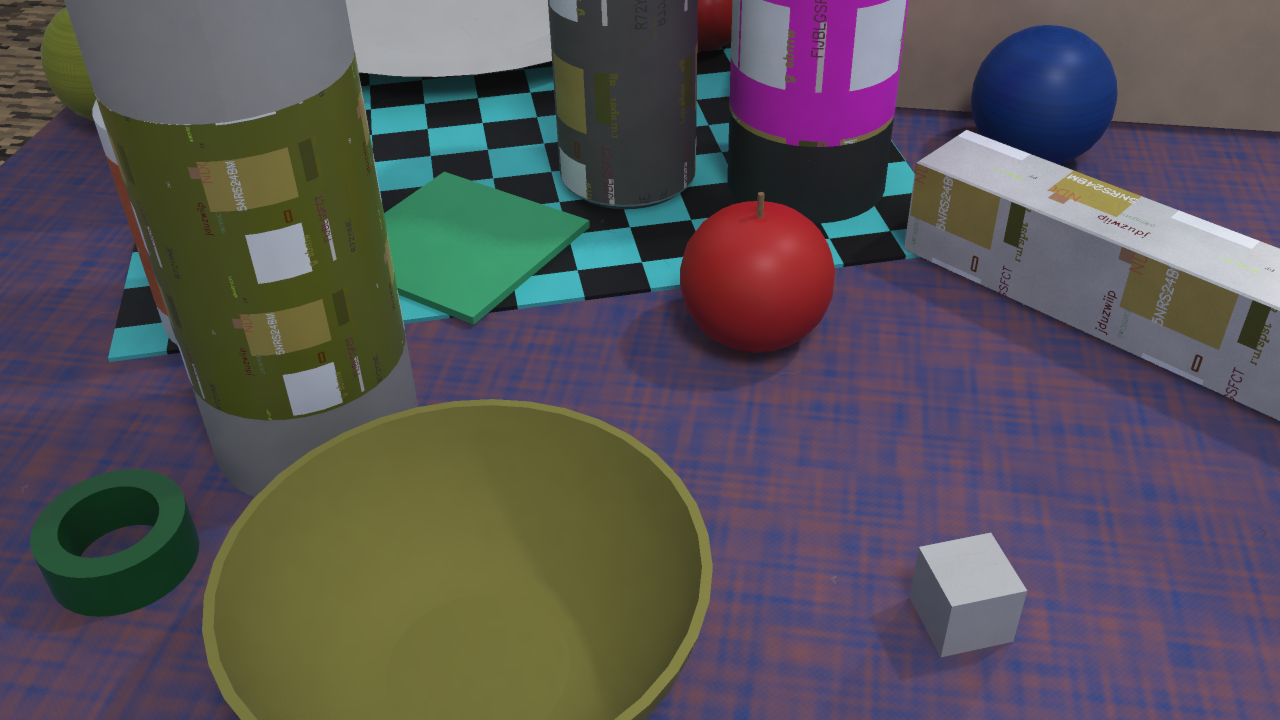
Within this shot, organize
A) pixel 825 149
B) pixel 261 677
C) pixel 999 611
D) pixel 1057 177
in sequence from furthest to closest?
pixel 825 149 > pixel 1057 177 > pixel 999 611 > pixel 261 677

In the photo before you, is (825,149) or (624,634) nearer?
(624,634)

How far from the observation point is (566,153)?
1.867ft

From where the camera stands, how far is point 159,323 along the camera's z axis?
513 mm

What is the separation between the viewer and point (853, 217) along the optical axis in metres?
0.566

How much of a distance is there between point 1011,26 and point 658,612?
1.276ft

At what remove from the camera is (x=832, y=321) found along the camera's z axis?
508 millimetres

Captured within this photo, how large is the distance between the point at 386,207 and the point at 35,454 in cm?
19.6

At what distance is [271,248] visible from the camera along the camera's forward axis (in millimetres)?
366

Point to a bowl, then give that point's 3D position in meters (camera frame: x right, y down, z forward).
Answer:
(461, 574), at (-0.058, 0.070, 0.399)

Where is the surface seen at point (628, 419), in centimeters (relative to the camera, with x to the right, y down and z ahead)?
(-0.4, 2.3, 46.4)

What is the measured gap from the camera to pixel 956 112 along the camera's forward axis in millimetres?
646

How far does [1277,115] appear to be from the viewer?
61.4 cm

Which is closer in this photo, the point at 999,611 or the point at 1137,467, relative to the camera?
the point at 999,611

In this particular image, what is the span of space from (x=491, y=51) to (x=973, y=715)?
0.478 metres

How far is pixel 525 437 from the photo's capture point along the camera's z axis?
0.398m

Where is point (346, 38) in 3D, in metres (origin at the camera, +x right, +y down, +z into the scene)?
(-0.087, -0.095, 0.361)
